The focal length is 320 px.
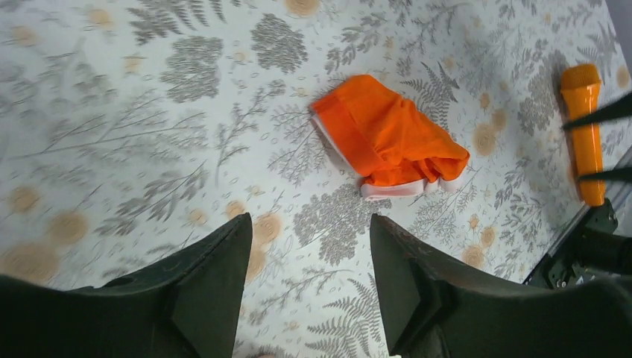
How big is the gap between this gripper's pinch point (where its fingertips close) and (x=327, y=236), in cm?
22.7

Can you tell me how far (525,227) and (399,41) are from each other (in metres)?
0.352

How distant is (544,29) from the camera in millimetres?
494

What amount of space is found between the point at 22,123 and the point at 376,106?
0.319 meters

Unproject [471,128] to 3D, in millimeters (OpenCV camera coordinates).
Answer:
(216, -75, 447)

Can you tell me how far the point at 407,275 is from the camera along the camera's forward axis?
0.090 meters

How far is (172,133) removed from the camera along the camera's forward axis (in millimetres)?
303

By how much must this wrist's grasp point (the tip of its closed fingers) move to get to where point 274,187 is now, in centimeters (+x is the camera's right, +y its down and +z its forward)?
(-4.4, -1.3, 19.5)

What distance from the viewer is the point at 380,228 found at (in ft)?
0.419

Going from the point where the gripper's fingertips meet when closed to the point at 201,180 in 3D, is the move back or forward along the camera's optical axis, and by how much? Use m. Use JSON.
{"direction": "forward", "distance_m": 0.166}

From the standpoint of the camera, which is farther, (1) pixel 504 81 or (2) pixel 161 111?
(1) pixel 504 81

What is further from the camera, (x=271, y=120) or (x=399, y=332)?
(x=271, y=120)

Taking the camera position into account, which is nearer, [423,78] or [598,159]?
[423,78]

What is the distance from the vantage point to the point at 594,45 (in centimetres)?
54.4

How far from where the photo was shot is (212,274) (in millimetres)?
88

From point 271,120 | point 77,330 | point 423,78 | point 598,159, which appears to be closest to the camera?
point 77,330

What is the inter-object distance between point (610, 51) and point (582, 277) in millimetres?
404

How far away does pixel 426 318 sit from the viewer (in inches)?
2.94

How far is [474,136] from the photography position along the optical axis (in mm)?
450

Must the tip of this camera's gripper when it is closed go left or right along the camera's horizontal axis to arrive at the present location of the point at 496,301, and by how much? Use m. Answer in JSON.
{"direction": "right", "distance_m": 0.028}

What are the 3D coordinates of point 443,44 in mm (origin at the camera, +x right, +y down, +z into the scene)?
(166, -182, 420)

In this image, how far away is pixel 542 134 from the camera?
50.6cm

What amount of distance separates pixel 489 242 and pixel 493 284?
46.2 centimetres

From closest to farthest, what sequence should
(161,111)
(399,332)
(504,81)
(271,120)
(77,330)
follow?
(77,330), (399,332), (161,111), (271,120), (504,81)

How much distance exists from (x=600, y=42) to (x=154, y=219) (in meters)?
0.743

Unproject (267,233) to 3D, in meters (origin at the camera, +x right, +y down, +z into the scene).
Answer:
(-0.054, 0.055, 0.344)

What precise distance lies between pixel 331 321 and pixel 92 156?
0.301 m
